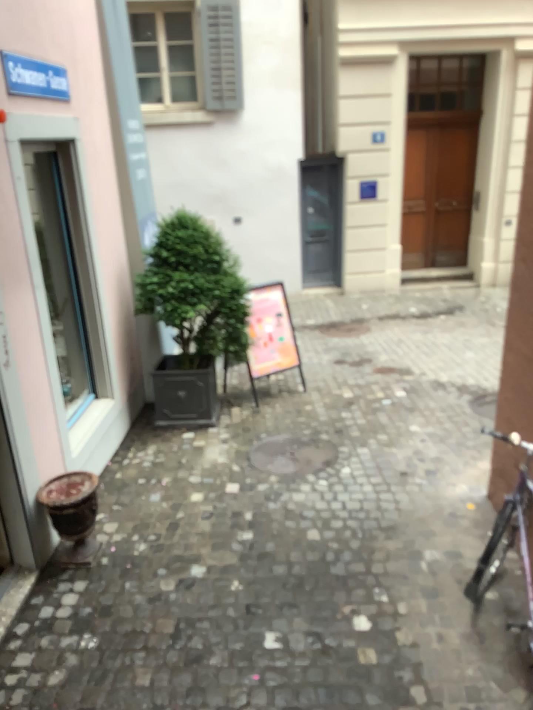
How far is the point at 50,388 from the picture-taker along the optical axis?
11.9 feet

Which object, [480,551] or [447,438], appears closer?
[480,551]

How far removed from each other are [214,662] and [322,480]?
168cm

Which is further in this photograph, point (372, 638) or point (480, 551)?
point (480, 551)

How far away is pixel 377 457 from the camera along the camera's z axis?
4.50 m

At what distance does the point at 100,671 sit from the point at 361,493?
1985mm

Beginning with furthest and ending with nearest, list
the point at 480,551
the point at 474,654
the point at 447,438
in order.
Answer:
the point at 447,438
the point at 480,551
the point at 474,654

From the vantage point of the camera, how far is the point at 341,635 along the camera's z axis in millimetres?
2887

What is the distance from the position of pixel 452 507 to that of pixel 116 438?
2.69m

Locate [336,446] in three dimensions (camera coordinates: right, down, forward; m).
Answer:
(0.57, 0.80, 4.72)

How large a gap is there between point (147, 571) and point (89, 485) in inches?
23.8

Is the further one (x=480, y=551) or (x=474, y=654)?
(x=480, y=551)

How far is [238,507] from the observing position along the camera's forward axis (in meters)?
3.94

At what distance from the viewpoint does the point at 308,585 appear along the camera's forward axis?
3.22 meters

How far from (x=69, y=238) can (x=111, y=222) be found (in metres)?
0.58

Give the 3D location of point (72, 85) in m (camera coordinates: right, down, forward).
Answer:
(-1.35, -1.83, 4.10)

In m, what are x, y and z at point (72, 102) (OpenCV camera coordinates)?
(-1.36, -1.72, 4.11)

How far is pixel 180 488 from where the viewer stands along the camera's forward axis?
4.23m

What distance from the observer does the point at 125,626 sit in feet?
9.88

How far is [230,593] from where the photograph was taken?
319 centimetres

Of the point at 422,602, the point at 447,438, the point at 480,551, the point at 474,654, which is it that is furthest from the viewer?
the point at 447,438

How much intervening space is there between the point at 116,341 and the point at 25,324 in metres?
1.63

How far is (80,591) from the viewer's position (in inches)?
128
